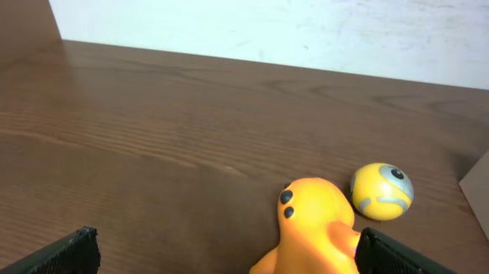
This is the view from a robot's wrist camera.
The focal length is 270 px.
If you index the photo as a matrix with rows counted from the top, does the orange toy near column 310, row 264 sit in an earlier row than the yellow ball near column 380, row 184?
=> No
Seen from the camera, would moving leftward make the gripper's sideways miss of the orange toy near column 310, row 264 worse?
=> Yes
